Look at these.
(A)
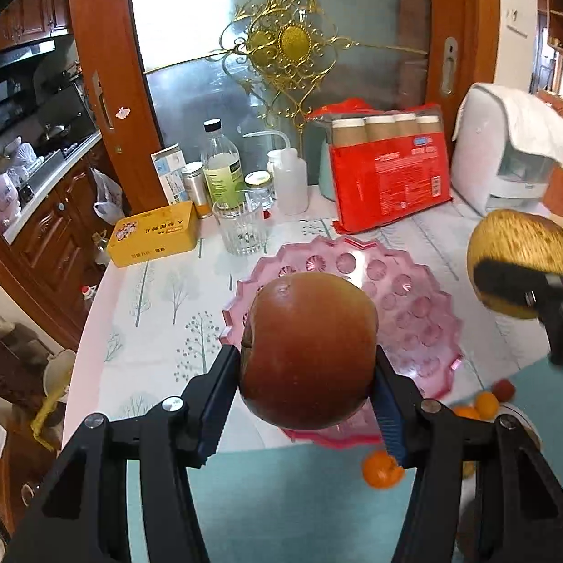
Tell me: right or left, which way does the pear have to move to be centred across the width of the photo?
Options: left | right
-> left
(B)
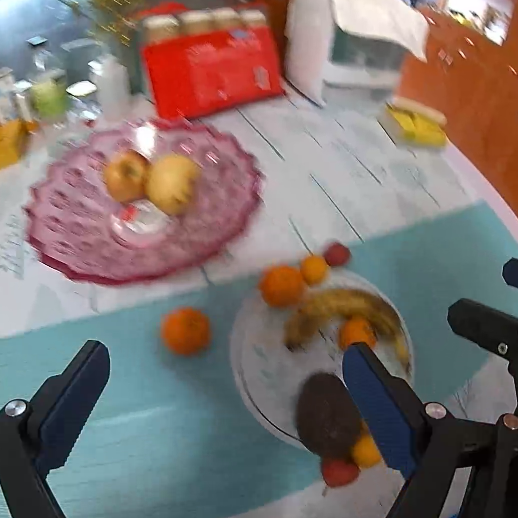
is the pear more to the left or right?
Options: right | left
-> left
